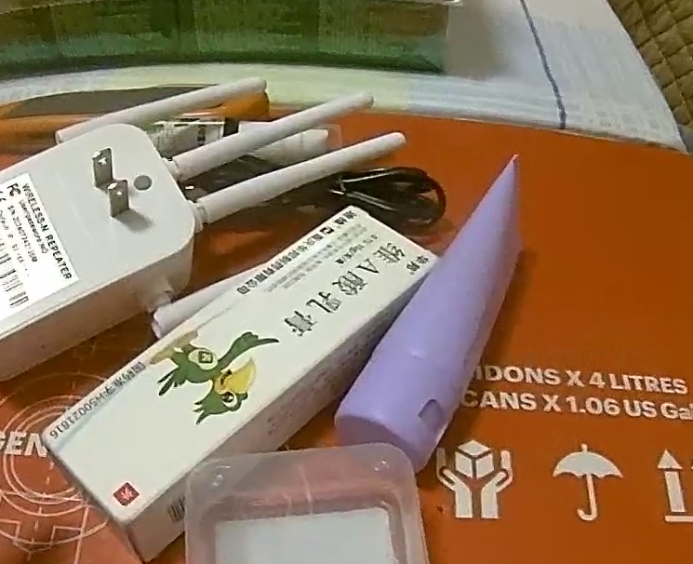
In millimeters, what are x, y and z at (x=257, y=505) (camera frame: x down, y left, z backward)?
(56, 23, -169)

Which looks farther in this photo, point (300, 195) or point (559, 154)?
point (559, 154)

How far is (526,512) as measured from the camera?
0.189m

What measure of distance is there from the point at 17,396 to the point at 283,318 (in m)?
0.093

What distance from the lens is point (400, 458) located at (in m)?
0.177

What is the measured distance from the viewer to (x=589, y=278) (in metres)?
0.257

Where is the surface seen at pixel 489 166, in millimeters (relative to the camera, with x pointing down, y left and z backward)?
(-52, -62, -301)

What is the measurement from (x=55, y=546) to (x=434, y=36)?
0.279 metres

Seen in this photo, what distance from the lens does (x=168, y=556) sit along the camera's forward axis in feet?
0.567

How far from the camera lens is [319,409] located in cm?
19.9

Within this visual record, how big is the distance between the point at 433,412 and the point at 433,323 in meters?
0.027

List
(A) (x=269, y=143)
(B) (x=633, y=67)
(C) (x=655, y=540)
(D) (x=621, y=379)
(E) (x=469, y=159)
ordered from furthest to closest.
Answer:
1. (B) (x=633, y=67)
2. (E) (x=469, y=159)
3. (A) (x=269, y=143)
4. (D) (x=621, y=379)
5. (C) (x=655, y=540)

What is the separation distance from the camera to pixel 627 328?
24.1cm

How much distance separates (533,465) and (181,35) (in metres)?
0.260

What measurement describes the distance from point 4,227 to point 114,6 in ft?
0.541

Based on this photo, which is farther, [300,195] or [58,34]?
[58,34]

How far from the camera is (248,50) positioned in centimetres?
33.8

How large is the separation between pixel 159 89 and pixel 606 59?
10.02 inches

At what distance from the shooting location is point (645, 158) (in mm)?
318

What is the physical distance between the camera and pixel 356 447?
181 mm

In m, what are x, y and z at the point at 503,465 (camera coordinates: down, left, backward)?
(0.054, -0.047, -0.200)

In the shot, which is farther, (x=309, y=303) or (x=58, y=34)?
(x=58, y=34)

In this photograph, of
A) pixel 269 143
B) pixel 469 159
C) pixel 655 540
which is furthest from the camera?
pixel 469 159
